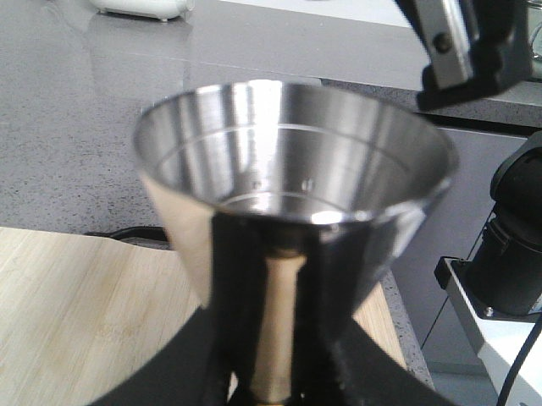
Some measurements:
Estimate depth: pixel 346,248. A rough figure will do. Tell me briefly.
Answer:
Pixel 346,248 lies at roughly 6 cm from the camera.
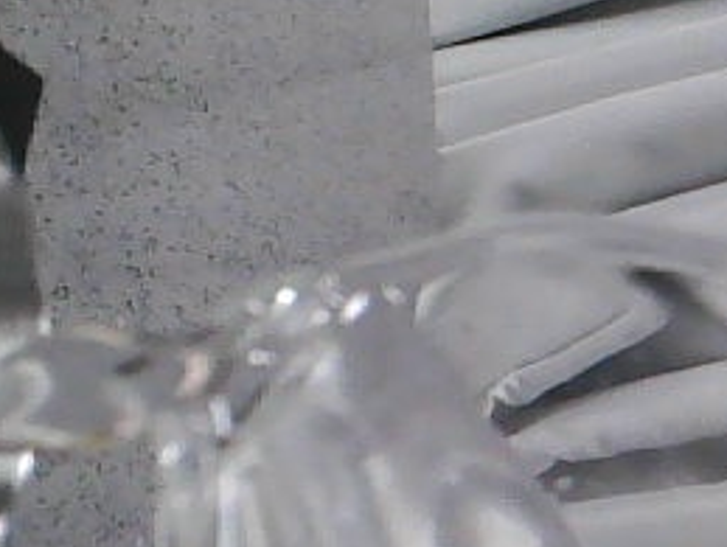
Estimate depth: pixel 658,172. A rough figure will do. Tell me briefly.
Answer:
Pixel 658,172 lies at roughly 62 cm from the camera.
